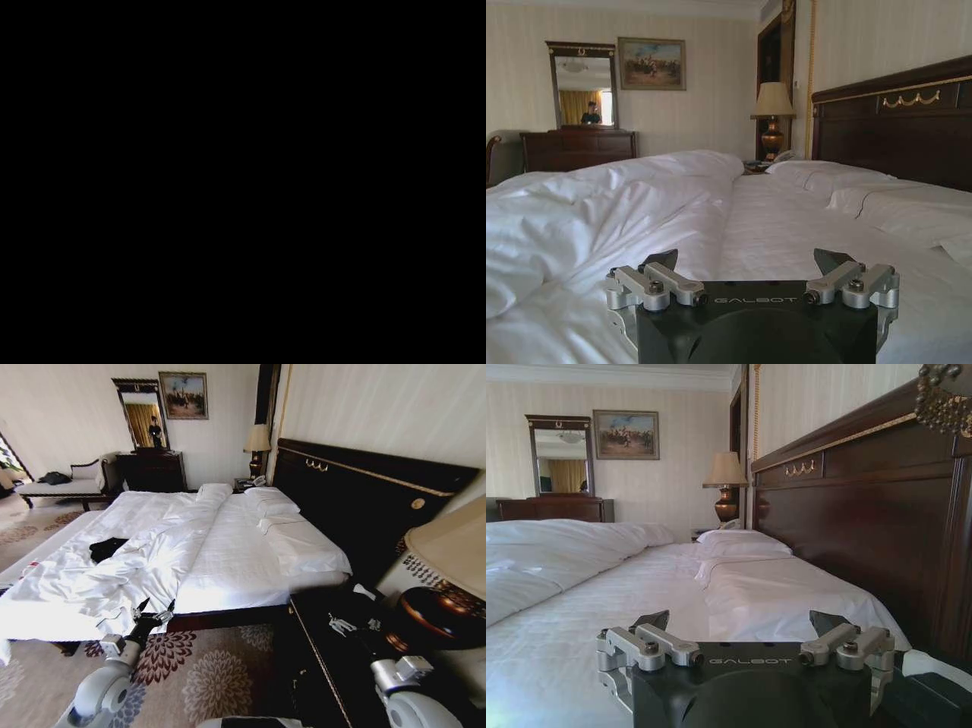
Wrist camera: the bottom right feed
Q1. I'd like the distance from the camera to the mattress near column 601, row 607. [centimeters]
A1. 95.1

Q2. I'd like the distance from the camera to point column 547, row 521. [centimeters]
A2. 109.3

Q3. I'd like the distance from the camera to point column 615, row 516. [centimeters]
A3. 390.6

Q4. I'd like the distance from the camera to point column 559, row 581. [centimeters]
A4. 103.7

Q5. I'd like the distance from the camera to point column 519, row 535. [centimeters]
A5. 95.7

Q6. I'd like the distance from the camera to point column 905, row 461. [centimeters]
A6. 72.8

